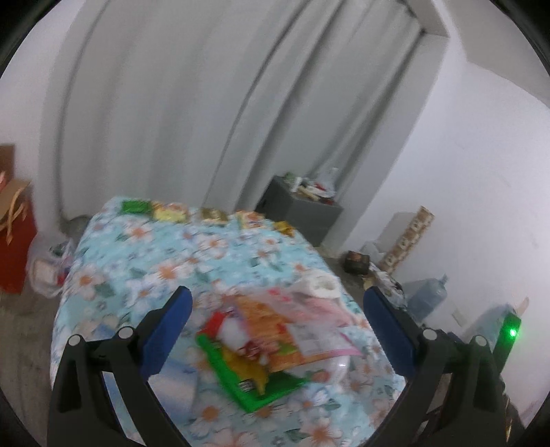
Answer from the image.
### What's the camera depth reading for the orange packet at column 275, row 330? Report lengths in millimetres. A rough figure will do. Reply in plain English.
In camera coordinates, the orange packet at column 275, row 330 has a depth of 246 mm.

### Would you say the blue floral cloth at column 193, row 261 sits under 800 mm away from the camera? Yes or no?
Yes

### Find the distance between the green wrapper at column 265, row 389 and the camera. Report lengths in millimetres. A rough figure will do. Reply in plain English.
As far as I can tell, the green wrapper at column 265, row 389 is 218 mm from the camera.

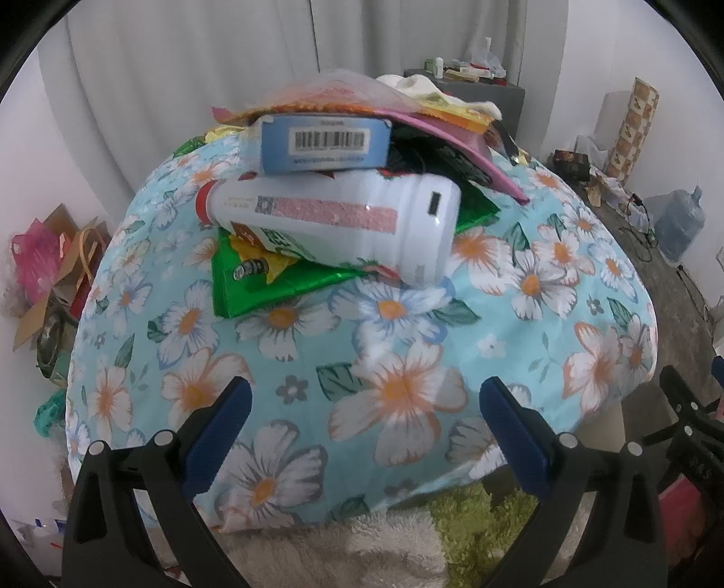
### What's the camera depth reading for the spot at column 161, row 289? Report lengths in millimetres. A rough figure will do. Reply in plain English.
In camera coordinates, the spot at column 161, row 289 has a depth of 188 mm.

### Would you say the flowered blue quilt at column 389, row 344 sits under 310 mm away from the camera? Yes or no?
Yes

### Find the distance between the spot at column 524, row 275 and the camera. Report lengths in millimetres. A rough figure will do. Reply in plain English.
As far as I can tell, the spot at column 524, row 275 is 177 mm from the camera.

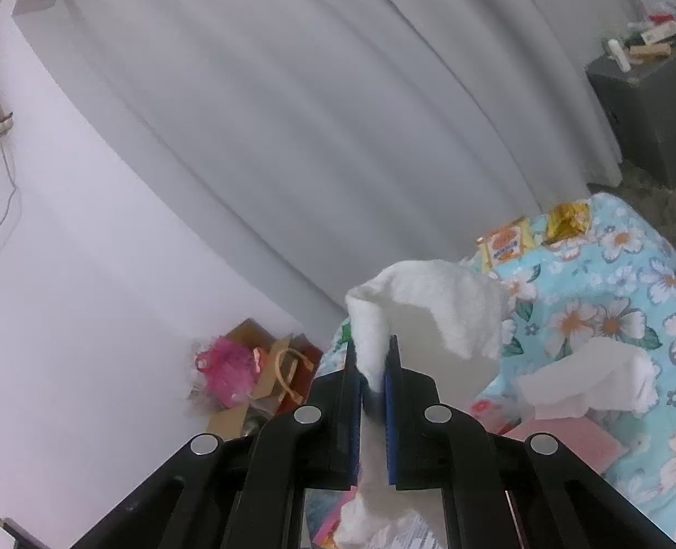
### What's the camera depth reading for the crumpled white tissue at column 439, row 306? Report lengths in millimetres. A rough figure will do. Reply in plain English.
In camera coordinates, the crumpled white tissue at column 439, row 306 has a depth of 136 mm.

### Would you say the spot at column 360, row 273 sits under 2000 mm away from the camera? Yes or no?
Yes

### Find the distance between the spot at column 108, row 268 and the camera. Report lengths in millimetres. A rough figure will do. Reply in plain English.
As far as I can tell, the spot at column 108, row 268 is 1090 mm from the camera.

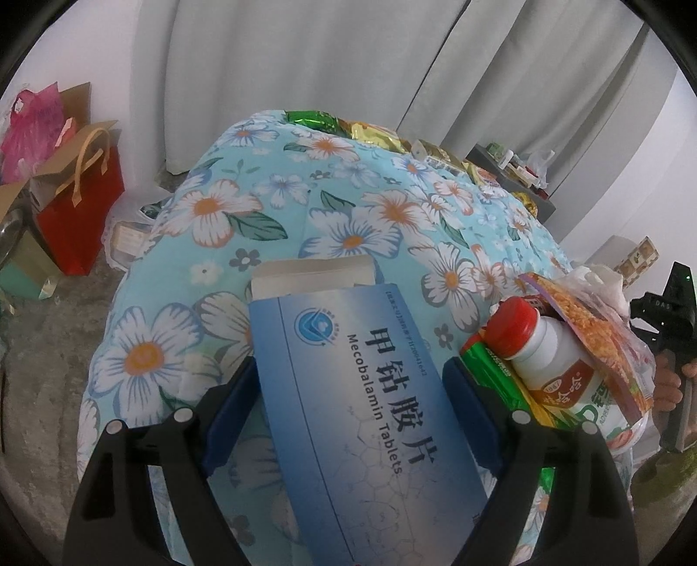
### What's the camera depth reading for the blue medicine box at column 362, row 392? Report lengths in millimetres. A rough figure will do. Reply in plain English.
In camera coordinates, the blue medicine box at column 362, row 392 has a depth of 91 mm.

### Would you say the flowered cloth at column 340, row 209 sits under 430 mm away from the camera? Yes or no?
Yes

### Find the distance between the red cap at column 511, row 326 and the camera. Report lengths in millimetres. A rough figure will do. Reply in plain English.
As far as I can tell, the red cap at column 511, row 326 is 143 mm from the camera.

